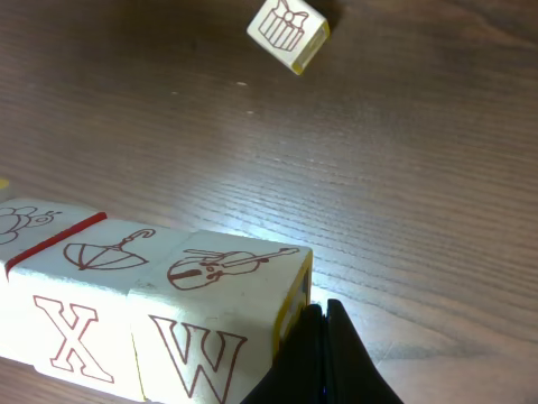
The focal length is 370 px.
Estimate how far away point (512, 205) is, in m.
0.213
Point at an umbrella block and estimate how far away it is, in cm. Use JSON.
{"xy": [71, 282], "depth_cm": 8.3}
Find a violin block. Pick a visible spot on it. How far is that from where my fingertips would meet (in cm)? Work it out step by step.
Where the fingertips would meet: at (309, 334), depth ≈ 9.5 cm
Violin block: at (220, 299), depth ≈ 7.9 cm
Forward = object depth − fingertip depth = 7.9 − 9.5 = -1.6 cm
Right of the fingertips ≈ -1.9 cm
Down from the fingertips ≈ -1.3 cm
Distance = √(forward² + right² + down²) = √((-1.6)² + (-1.9)² + (-1.3)²) = 2.8 cm
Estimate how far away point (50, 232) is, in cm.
10.0
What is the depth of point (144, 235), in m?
0.104
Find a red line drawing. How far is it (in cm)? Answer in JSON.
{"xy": [235, 263], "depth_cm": 9.4}
